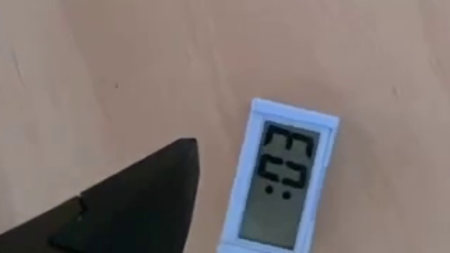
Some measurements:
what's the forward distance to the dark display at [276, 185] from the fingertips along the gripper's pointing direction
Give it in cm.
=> 5.6 cm
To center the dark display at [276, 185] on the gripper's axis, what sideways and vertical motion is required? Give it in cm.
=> left by 1.7 cm and down by 4.5 cm
